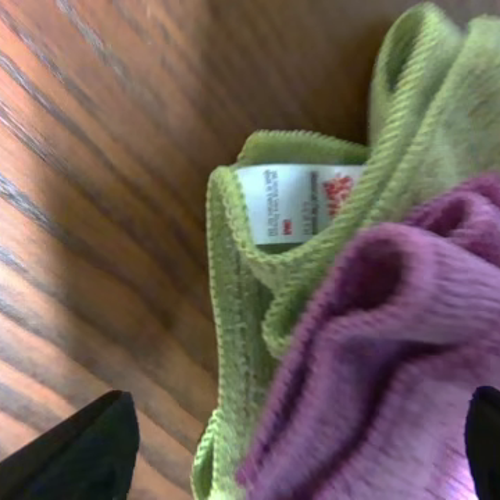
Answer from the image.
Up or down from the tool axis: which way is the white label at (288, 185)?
up
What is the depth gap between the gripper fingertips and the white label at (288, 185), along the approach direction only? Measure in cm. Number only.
4.3
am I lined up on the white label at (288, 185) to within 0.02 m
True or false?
False
